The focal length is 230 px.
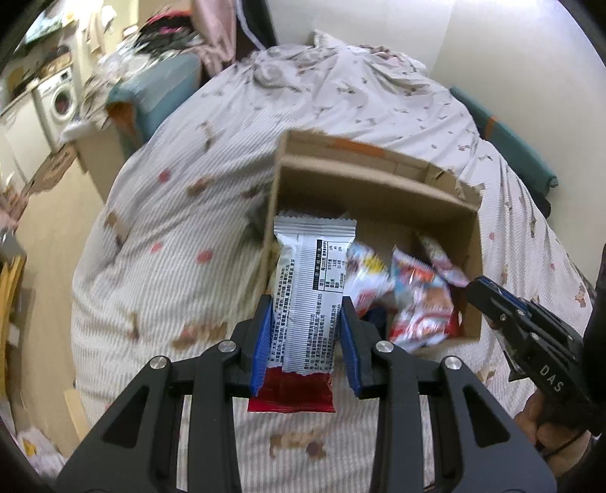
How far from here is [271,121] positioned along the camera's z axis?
1.711ft

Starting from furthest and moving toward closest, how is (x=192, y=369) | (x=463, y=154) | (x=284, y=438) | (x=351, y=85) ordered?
1. (x=351, y=85)
2. (x=463, y=154)
3. (x=284, y=438)
4. (x=192, y=369)

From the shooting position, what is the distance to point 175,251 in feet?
1.027

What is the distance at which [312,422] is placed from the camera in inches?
8.34

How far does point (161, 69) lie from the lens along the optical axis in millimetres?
338

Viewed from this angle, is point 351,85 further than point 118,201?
Yes

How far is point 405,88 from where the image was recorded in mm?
940

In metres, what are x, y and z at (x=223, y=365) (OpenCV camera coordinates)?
(-0.028, 0.042, 0.069)

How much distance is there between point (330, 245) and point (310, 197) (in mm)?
186

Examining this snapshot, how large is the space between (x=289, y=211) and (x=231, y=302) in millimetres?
142

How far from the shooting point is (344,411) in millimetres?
225

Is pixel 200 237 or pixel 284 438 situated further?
pixel 200 237

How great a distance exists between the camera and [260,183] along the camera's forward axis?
0.417 meters

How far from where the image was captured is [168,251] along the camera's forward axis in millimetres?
312

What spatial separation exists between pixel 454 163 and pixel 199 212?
2.278 ft

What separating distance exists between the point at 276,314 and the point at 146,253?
31.1 centimetres

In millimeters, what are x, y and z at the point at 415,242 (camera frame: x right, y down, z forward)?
(178, -1, 344)

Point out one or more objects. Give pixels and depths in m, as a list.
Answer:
- loose colourful snack packets (416, 299): 0.216 m
- open brown cardboard box (378, 197): 0.284 m
- bed (159, 235): 0.325 m
